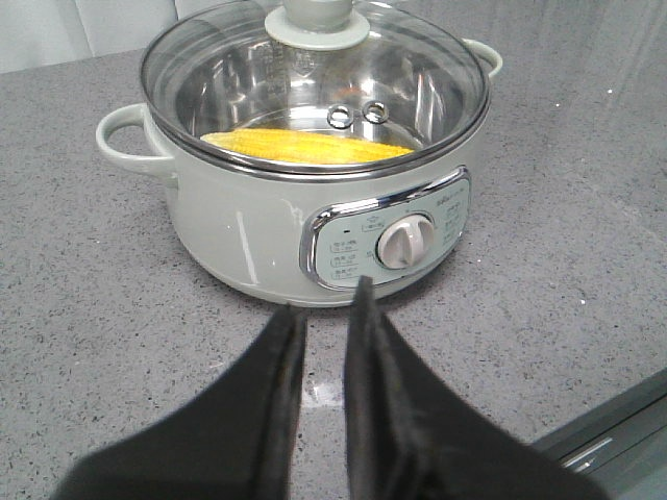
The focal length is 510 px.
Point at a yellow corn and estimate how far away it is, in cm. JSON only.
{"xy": [295, 146], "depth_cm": 36.9}
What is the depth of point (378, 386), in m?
0.09
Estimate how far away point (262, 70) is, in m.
0.42
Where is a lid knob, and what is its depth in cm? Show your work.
Pixel: (314, 25)
Edges: (265, 25), (369, 25)
Size in pixels = 369 − 265 = 104 px
Actual size ≈ 6.8 cm
Depth = focal length × actual size ÷ size in pixels = 510 × 6.8 ÷ 104 = 33.3 cm
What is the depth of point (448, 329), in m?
0.37
